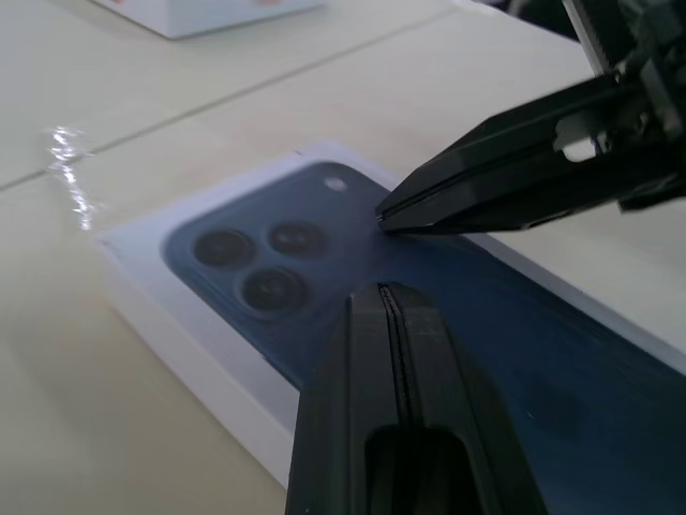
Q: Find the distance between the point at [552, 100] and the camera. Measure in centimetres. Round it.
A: 10 cm.
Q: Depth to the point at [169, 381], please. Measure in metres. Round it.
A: 0.10 m.
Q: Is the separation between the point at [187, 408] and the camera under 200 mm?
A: Yes.
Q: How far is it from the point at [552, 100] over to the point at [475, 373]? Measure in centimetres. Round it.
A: 7 cm.
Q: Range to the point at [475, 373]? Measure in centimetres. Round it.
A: 7 cm.
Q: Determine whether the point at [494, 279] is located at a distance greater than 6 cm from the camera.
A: Yes.
